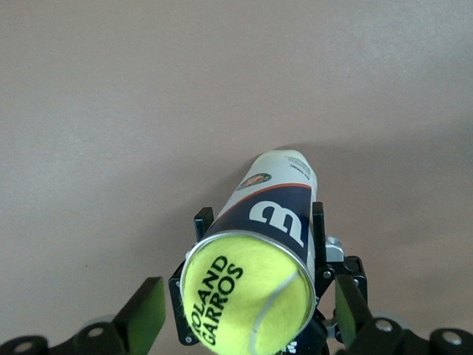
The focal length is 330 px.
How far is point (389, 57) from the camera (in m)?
0.351
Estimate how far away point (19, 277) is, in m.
0.430
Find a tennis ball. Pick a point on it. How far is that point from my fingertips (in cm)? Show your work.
Where the fingertips would meet: pixel (249, 283), depth ≈ 16.4 cm
Tennis ball: pixel (246, 290), depth ≈ 14.9 cm
Ahead = object depth - fingertip depth = 14.9 - 16.4 = -1.5 cm
Right of the fingertips ≈ -0.1 cm
Down from the fingertips ≈ -0.2 cm
Distance = sqrt(ahead^2 + right^2 + down^2) = sqrt((-1.5)^2 + (-0.1)^2 + (-0.2)^2) = 1.5 cm
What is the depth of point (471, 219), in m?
0.381
